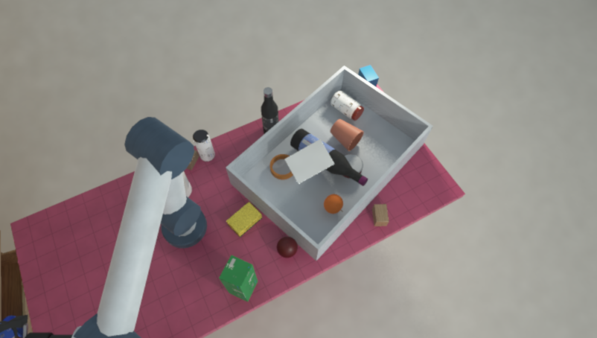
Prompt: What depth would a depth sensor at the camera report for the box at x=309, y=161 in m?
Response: 1.30 m

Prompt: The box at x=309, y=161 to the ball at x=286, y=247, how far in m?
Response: 0.28 m

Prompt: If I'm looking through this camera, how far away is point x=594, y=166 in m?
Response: 2.35 m

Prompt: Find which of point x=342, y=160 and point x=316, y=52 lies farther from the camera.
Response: point x=316, y=52

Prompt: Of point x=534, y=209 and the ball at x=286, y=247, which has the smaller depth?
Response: the ball at x=286, y=247

